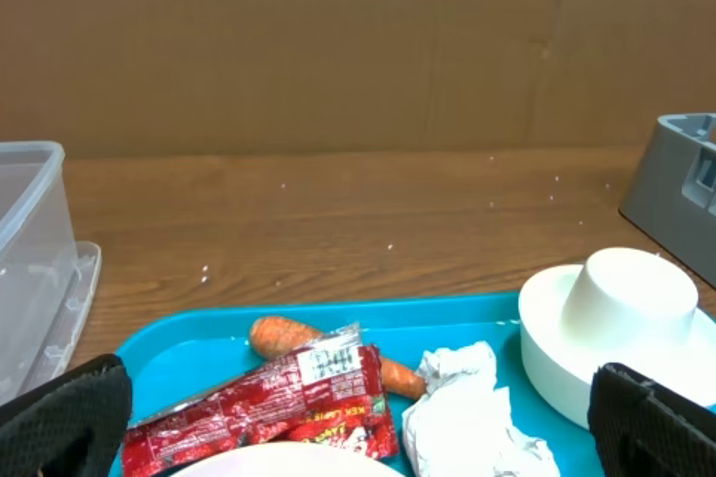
(1) As viewed from the wrist camera, by how much is the red snack wrapper at (306, 400) above or below the gripper's line? Reply in plain English.
Solution: Shift 13.7 cm down to line up.
(2) Along the tool's pointing axis, how far past the tip is the orange carrot stick at (280, 335)? Reply in plain English.
Solution: Approx. 16.7 cm.
(3) Project the fingertip-to-red snack wrapper at (306, 400) vector onto the approach axis: how long is it? Reply in plain English.
Solution: Something like 12.1 cm.
(4) hmm, the orange carrot stick at (280, 335)... left of my hand or right? Reply in plain English.
Solution: That's left.
